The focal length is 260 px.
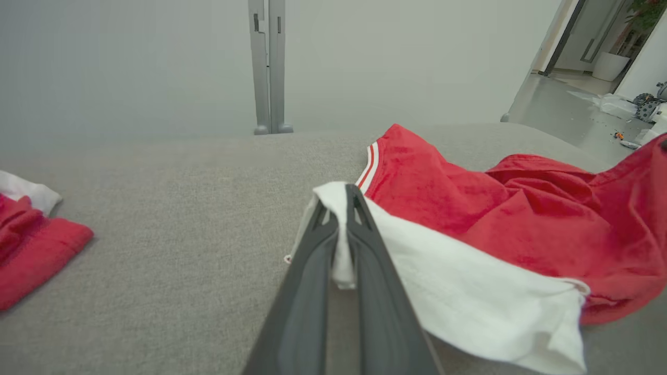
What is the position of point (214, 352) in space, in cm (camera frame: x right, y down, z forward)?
(-6.9, 10.2, 14.6)

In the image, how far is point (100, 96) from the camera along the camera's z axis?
0.511 meters

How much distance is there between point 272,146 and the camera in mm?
353

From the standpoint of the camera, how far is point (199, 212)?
230 mm

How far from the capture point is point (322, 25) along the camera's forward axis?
597 millimetres

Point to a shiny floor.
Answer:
(552, 99)

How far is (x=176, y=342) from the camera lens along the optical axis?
0.484 ft

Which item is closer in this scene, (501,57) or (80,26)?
(80,26)

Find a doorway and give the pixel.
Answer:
[594, 36]

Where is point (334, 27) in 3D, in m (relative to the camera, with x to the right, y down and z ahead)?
(0.005, -0.369, 0.609)

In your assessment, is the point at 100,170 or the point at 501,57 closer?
the point at 100,170

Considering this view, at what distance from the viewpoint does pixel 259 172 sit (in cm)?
29.2

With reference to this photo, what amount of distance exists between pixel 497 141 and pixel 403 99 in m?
0.403

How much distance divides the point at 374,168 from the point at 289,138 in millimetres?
156

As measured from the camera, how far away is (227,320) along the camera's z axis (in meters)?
0.161

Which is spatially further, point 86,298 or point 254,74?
point 254,74

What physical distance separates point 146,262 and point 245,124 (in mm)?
532

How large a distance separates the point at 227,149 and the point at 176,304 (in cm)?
21.1

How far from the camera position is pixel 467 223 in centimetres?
21.9
